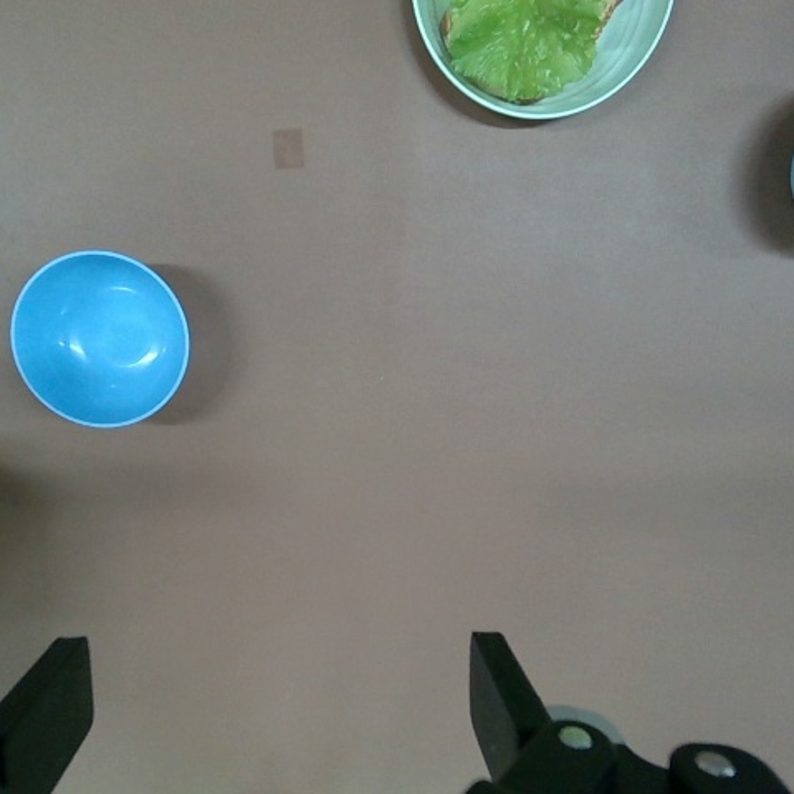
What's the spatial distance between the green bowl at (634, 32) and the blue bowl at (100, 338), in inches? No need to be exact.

roughly 19 in

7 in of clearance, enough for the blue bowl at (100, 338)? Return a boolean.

true

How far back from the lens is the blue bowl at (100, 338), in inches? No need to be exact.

roughly 21 in

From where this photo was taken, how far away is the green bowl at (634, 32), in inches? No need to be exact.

roughly 19 in

